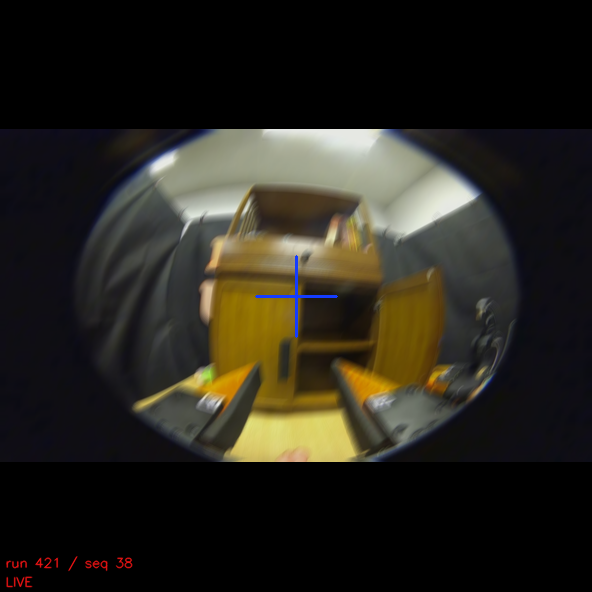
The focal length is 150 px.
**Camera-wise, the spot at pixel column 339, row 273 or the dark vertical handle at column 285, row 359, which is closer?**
The dark vertical handle at column 285, row 359.

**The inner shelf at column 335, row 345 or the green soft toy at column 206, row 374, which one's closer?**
The inner shelf.

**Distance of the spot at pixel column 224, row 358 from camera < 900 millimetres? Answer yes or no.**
Yes.

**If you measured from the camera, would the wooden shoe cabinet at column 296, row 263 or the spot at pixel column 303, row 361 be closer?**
The wooden shoe cabinet at column 296, row 263.

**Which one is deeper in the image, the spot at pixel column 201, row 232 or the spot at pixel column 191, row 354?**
The spot at pixel column 201, row 232.

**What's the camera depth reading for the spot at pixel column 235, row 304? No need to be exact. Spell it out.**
Four hundred thirty millimetres.

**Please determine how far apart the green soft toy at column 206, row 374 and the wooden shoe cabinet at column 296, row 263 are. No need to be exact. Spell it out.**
Seven hundred fifty-six millimetres.

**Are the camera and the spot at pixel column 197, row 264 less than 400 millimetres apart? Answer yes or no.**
No.

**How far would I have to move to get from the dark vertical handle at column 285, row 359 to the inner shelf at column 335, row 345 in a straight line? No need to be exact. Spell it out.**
One hundred eighty-one millimetres.

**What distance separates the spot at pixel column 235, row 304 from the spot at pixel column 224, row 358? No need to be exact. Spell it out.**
Two hundred ten millimetres.

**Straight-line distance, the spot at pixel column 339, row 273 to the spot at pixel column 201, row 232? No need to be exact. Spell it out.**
One thousand two hundred seventy-seven millimetres.

